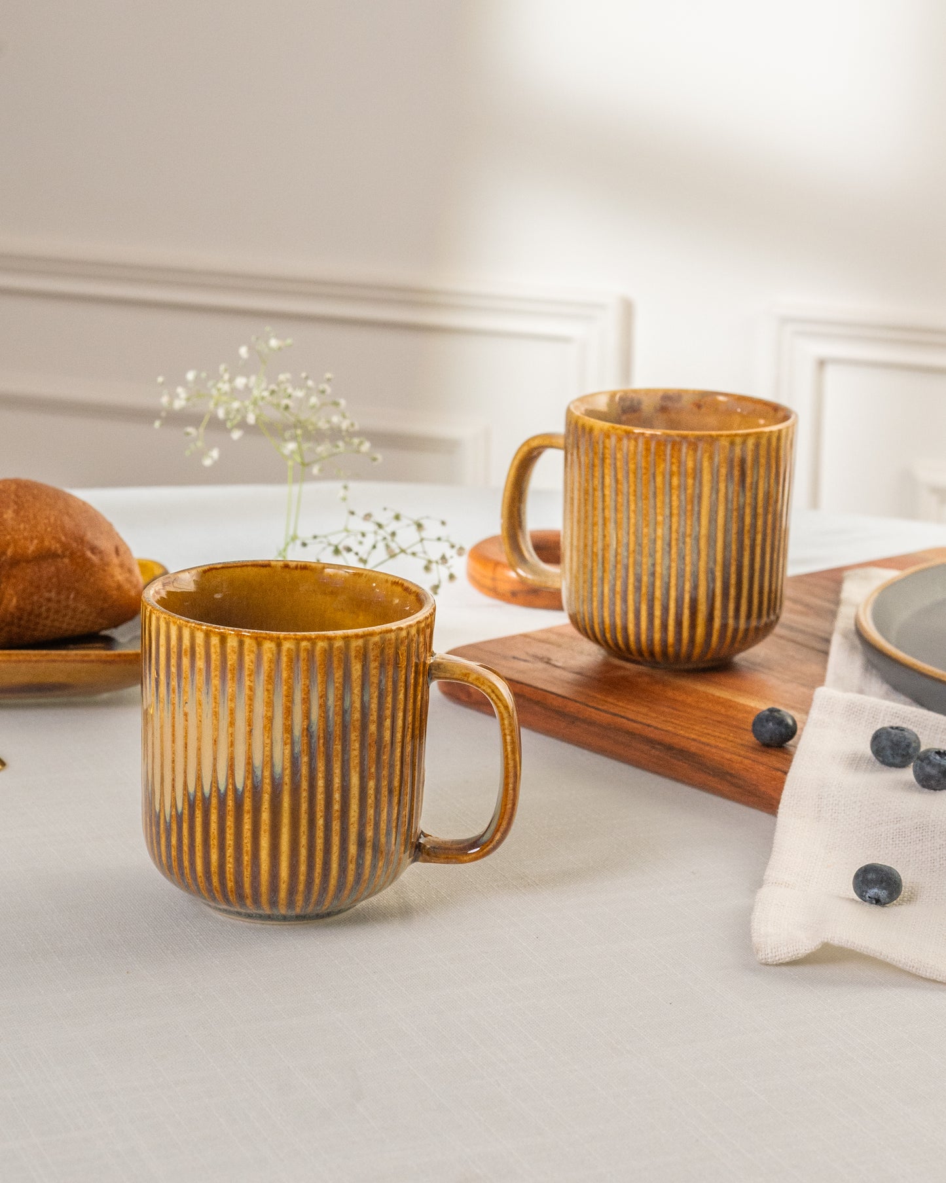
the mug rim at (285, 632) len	0.08 metres
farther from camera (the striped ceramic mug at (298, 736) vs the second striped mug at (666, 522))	the second striped mug
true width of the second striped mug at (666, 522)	0.10 metres
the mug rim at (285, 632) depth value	0.58 metres
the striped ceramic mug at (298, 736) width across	0.10 metres
